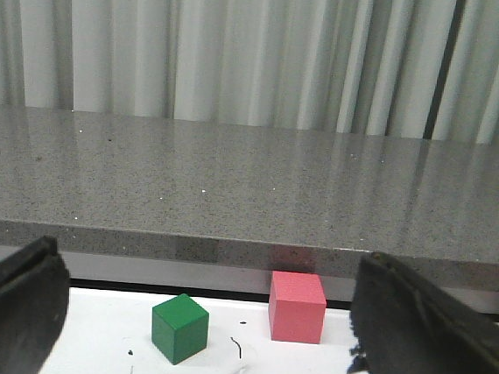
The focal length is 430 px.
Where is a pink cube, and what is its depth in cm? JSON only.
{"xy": [298, 300], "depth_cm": 50.7}
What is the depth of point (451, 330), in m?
0.071
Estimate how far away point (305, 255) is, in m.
0.567
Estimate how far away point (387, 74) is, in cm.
112.4
